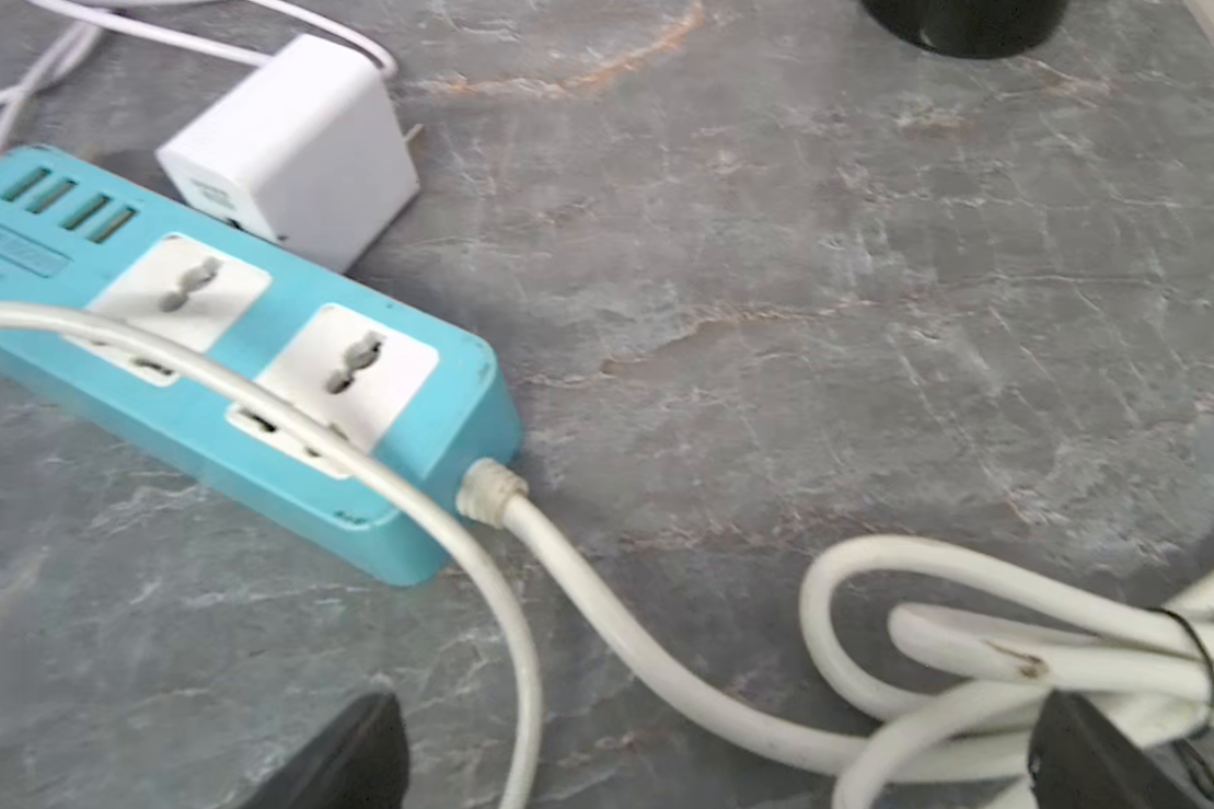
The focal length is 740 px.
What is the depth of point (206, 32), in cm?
29.4
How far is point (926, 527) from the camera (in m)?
0.184
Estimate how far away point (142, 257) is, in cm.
18.4
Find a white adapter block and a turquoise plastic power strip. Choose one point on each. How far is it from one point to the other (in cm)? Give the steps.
White adapter block: pixel (292, 158), depth ≈ 19.1 cm
Turquoise plastic power strip: pixel (44, 230), depth ≈ 18.8 cm
Gap across the image ≈ 6.5 cm
Depth gap = 19.1 − 18.8 = 0.3 cm
Distance = √(gap across the image² + depth gap²) = √(6.5² + 0.3²) = 6.5 cm
